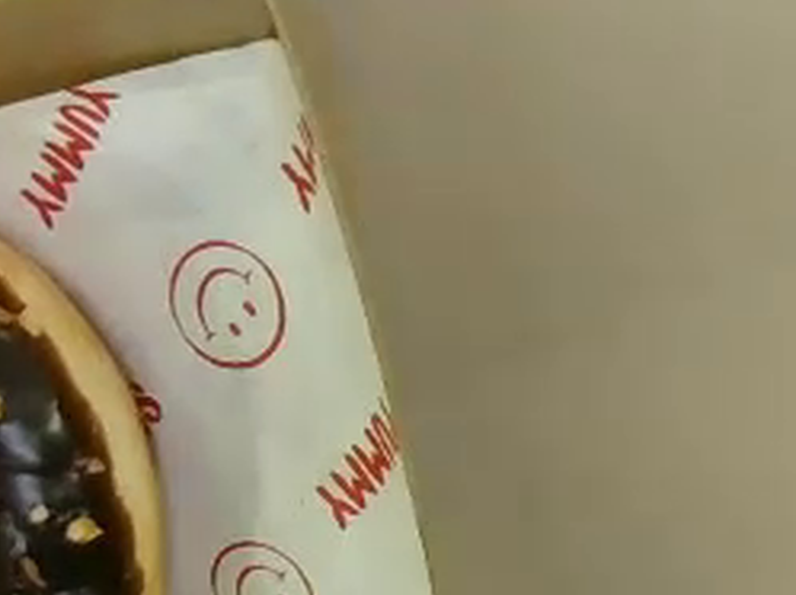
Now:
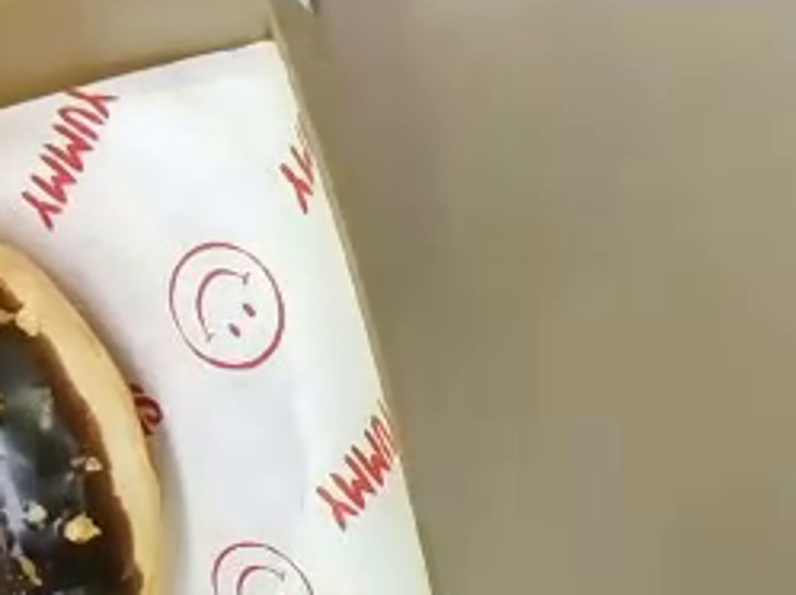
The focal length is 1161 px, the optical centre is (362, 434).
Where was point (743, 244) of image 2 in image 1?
out of view
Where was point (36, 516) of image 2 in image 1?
moved
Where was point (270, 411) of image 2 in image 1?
moved
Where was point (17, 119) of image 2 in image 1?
moved
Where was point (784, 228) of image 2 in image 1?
out of view
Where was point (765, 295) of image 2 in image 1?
out of view
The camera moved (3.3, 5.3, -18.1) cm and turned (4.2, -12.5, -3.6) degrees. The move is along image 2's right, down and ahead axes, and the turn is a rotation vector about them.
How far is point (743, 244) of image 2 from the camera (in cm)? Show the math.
In image 1: out of view, so can't triangulate
Estimated depth ≈ 40.1 cm
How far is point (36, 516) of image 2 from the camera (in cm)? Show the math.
In image 1: it moved, so can't triangulate
Estimated depth ≈ 14.0 cm
